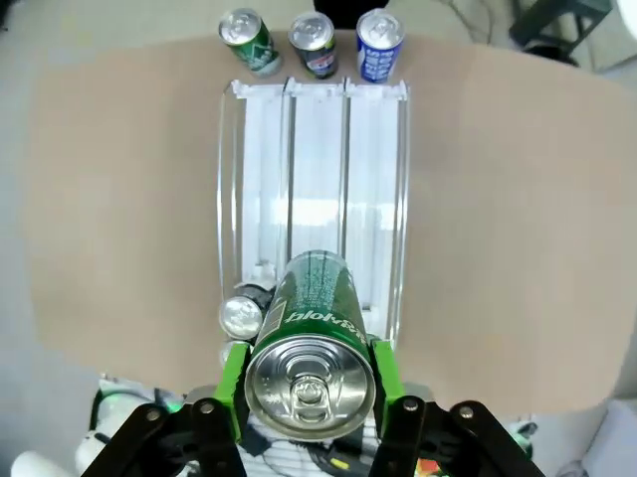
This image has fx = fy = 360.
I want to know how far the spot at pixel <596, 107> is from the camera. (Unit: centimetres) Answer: It's 43.3 centimetres away.
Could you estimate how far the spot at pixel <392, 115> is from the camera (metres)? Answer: That's 0.468 metres.
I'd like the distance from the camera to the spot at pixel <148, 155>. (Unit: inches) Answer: It's about 20.3 inches away.
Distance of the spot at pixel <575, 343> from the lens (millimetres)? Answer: Close to 494 millimetres.
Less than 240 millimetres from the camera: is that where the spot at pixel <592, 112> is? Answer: no
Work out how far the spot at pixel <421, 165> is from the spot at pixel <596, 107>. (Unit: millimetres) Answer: They're about 332 millimetres apart.
